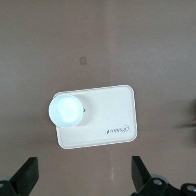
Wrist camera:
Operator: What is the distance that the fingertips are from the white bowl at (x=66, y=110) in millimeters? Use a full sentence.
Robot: From the end effector fingertips to the white bowl at (x=66, y=110) it is 430 millimetres.
